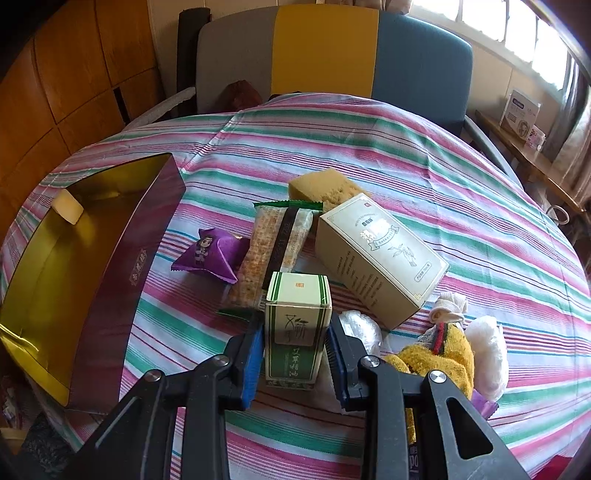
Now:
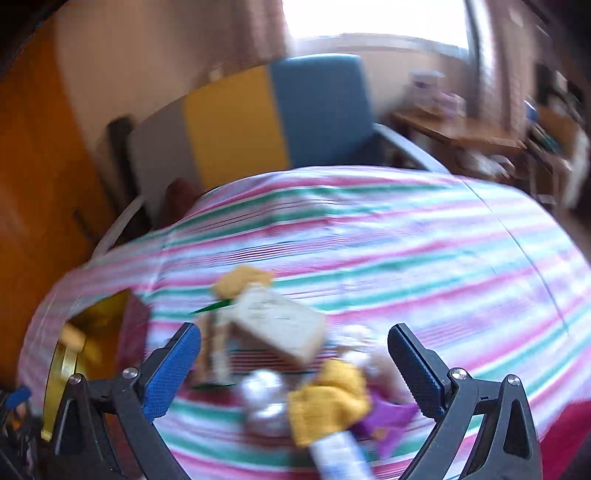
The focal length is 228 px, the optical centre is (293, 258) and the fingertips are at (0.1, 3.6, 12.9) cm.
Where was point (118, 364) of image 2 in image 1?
[120, 247]
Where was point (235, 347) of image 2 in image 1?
[299, 268]
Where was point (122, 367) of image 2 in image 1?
[122, 253]
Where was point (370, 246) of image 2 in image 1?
[464, 218]
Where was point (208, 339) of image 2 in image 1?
[270, 245]
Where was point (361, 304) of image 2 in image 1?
[453, 272]
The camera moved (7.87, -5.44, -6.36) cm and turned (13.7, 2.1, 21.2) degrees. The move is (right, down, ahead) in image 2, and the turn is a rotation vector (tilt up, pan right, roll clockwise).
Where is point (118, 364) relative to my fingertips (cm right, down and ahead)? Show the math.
Match in image 1: (120, 247)
Lens distortion: too large to triangulate
Estimated depth ≈ 19.1 cm
Right of the camera ≈ -21.0 cm
Down from the camera ≈ 12.8 cm
Offset = (right, down, depth) - fingertips = (-21.0, 12.8, 19.1) - (0.1, 3.6, 12.9) = (-21.1, 9.2, 6.2) cm
Between the fingers? no
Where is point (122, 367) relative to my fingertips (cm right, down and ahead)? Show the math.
Match in image 1: (122, 253)
Lens distortion: too large to triangulate
Estimated depth ≈ 19.5 cm
Right of the camera ≈ -20.8 cm
Down from the camera ≈ 13.4 cm
Offset = (right, down, depth) - fingertips = (-20.8, 13.4, 19.5) - (0.1, 3.6, 12.9) = (-20.9, 9.8, 6.6) cm
Between the fingers? no
